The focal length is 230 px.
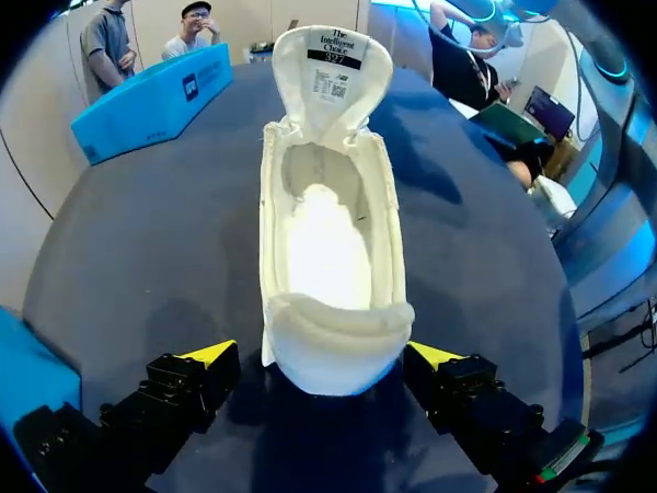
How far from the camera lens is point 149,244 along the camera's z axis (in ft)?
0.667

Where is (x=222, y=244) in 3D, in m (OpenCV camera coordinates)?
(-0.103, -0.002, 0.209)

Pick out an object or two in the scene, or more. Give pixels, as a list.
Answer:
- tongue (332,66)

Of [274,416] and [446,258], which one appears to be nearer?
[274,416]

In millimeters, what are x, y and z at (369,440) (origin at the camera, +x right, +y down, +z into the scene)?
(32, 143, 125)

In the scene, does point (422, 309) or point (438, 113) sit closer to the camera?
point (422, 309)

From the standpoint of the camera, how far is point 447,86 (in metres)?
0.977

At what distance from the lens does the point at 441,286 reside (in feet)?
0.647

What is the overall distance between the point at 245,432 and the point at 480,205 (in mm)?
361

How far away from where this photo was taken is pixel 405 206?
9.80 inches

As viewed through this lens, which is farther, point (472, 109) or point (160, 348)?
point (472, 109)

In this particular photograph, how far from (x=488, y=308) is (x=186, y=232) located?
1.060ft

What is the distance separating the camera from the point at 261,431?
125 millimetres

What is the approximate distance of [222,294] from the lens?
0.182 meters

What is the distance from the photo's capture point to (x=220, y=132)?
33.0cm

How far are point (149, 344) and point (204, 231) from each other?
0.128m

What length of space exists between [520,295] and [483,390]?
22.9 centimetres

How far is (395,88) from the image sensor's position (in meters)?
0.509
